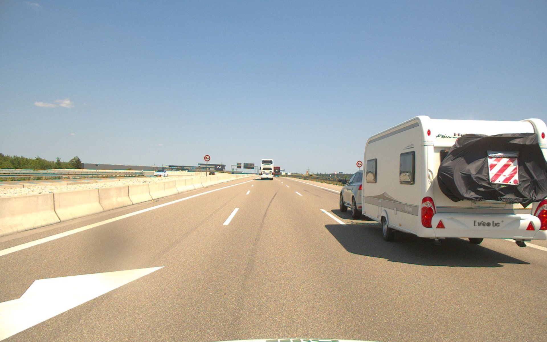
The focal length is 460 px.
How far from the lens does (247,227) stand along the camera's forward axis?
40.6ft

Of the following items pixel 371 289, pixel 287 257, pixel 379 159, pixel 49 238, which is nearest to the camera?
pixel 371 289

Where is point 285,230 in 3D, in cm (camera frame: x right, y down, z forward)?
(19, 156, 1219)

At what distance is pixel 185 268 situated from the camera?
7180mm

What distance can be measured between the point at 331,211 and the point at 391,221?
8.10 meters

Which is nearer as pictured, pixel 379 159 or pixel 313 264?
pixel 313 264

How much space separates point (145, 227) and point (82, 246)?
3.00 metres

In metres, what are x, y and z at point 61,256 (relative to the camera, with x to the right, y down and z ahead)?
(-3.71, 1.45, 7.88)

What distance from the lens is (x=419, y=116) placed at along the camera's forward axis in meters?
8.40

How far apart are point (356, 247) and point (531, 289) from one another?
3.68m

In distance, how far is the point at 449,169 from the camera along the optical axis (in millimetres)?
6908

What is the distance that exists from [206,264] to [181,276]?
0.98 meters

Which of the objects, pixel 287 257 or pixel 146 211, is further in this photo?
pixel 146 211

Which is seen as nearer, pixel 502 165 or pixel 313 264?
pixel 502 165

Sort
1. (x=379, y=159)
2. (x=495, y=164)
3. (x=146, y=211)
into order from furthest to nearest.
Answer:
1. (x=146, y=211)
2. (x=379, y=159)
3. (x=495, y=164)

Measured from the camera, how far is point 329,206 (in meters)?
20.8

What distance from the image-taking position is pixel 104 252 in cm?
839

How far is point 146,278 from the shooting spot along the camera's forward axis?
21.4 ft

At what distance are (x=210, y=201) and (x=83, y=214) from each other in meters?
8.70

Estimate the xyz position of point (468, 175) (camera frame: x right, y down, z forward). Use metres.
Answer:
(2.77, 0.10, 6.70)

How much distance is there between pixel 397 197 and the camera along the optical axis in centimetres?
985

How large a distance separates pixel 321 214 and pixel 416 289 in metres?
10.6

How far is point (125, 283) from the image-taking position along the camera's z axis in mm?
6250
